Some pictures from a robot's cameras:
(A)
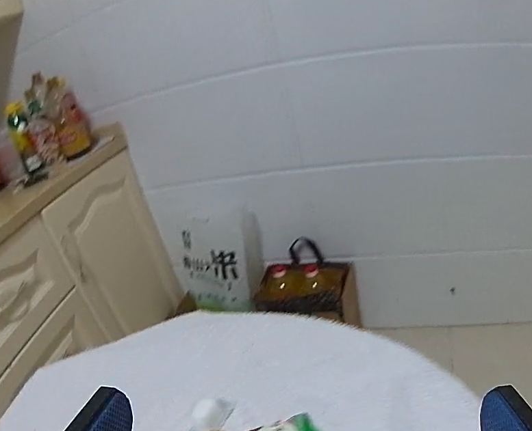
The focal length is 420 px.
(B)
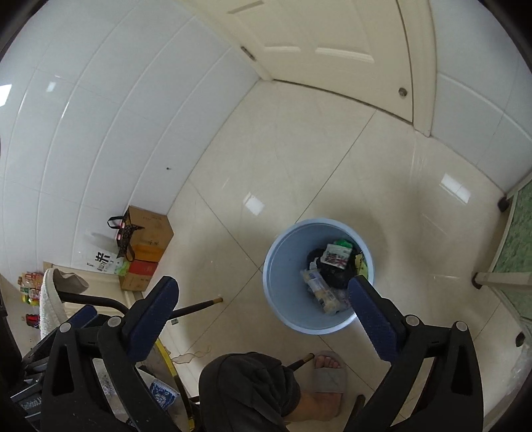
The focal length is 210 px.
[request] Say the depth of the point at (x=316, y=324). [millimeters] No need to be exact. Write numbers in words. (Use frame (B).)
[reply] Three hundred eighty-eight millimetres
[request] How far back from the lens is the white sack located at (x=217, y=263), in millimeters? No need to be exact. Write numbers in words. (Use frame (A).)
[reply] One thousand one hundred ninety-eight millimetres
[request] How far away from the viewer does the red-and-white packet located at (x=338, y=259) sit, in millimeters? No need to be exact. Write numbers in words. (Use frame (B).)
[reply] Four hundred ninety-four millimetres
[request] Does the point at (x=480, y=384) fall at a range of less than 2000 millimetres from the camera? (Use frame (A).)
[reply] Yes
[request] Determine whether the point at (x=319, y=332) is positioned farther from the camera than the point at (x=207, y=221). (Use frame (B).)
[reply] No
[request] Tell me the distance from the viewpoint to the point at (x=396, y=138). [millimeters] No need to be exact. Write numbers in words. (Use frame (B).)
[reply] Five hundred seventy-four millimetres
